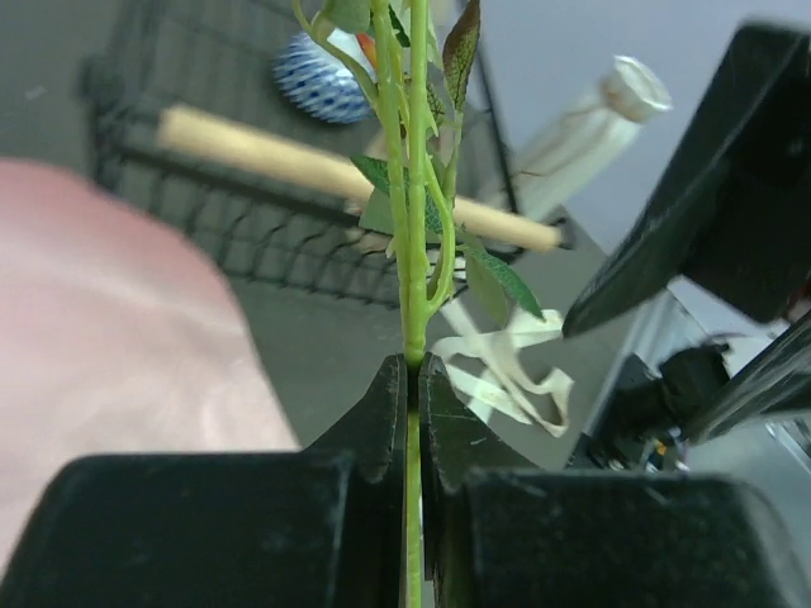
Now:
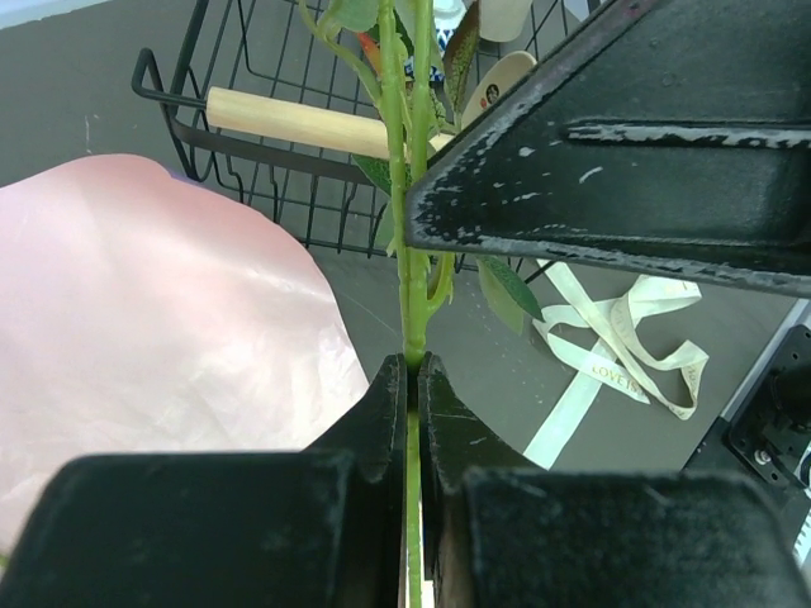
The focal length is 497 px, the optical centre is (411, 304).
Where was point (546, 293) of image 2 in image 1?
[442, 326]
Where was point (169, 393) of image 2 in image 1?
[55, 435]
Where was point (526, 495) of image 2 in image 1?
on the gripper
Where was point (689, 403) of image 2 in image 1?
[561, 422]
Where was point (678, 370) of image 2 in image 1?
[549, 394]
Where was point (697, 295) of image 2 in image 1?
[559, 329]
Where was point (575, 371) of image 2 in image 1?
[470, 397]
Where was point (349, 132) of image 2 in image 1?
[303, 166]
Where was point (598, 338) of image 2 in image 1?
[485, 367]
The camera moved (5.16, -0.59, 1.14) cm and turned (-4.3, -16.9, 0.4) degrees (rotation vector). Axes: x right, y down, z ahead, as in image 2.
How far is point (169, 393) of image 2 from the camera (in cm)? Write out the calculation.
Same point in image 1: (55, 435)
Lens distortion: small
With the camera's turn undone = (55, 435) rotated by (4.3, 16.9, -0.4) degrees = (247, 382)
Shift in x = 247 − 169 = 78 px
Pixels from centre = 247 − 411 = -164 px
Depth = (focal length × move right − pixels from centre × move ahead) ÷ shift = (497 × 5.16 − (-164) × 1.14) ÷ 78 = (2564.52 − (-186.96)) ÷ 78 = 2751.48 ÷ 78 = 35.3 cm
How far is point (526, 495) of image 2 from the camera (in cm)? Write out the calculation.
Same point in image 1: it moves with the camera, so can't triangulate
Estimated depth ≈ 3.2 cm
